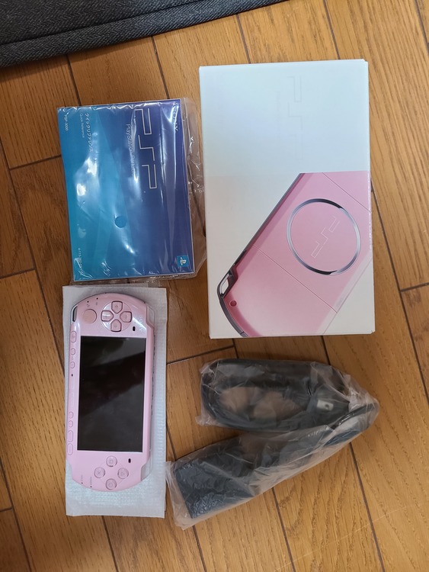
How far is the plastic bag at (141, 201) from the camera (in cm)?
36.8
